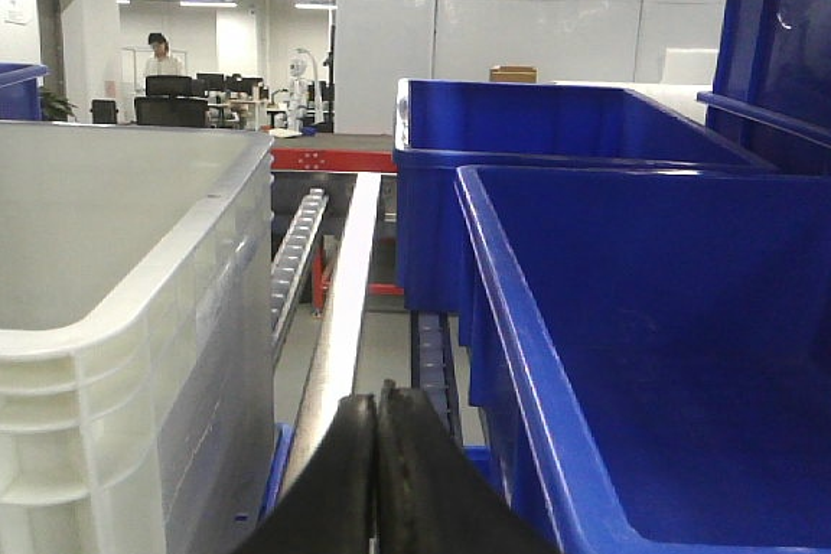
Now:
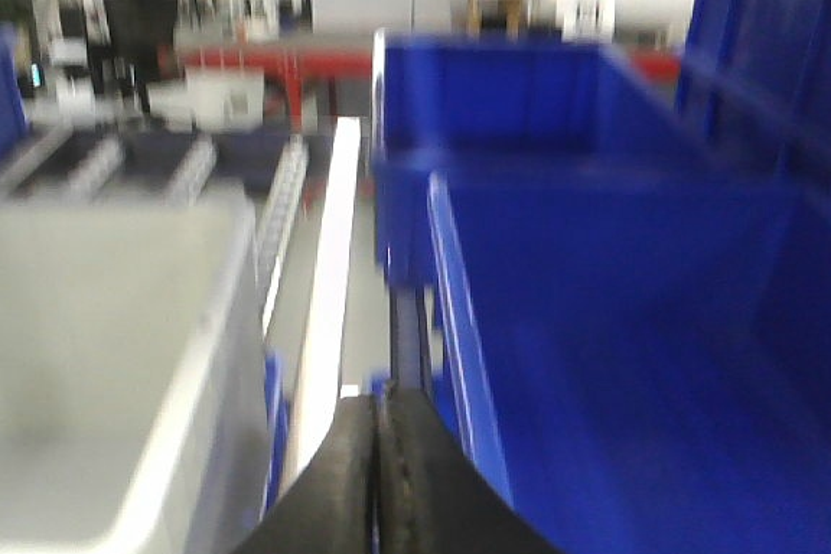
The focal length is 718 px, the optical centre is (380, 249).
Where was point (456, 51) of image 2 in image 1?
[479, 86]
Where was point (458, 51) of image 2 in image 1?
[481, 86]
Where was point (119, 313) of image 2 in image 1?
[118, 258]
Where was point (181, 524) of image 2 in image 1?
[168, 372]
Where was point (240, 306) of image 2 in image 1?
[252, 212]
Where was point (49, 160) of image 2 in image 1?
hidden
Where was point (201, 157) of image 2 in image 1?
hidden
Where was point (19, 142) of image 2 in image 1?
hidden
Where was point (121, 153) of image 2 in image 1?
hidden
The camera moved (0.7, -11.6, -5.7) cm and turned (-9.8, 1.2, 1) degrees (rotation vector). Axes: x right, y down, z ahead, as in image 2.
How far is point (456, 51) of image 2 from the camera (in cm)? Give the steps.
Match in image 1: (479, 86)
Lens distortion: small
Without the rotation = (479, 86) rotated by (9.8, -1.2, -1) degrees = (465, -51)
Disparity in y = -51 − 51 = -102 px
Pixels from centre = -51 − 249 = -300 px
Depth = (focal length × move down − pixels from centre × move ahead) / disparity = (718 × (-11.6) − (-300) × (-5.7)) / (-102) = (-8328.8 − 1710) / (-102) = -10038.8 / (-102) = 98.4 cm
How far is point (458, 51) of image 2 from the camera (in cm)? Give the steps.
Match in image 1: (481, 86)
Lens distortion: small
Without the rotation = (481, 86) rotated by (9.8, -1.2, -1) degrees = (467, -51)
Disparity in y = -51 − 51 = -102 px
Pixels from centre = -51 − 249 = -300 px
Depth = (focal length × move down − pixels from centre × move ahead) / disparity = (718 × (-11.6) − (-300) × (-5.7)) / (-102) = (-8328.8 − 1710) / (-102) = -10038.8 / (-102) = 98.4 cm
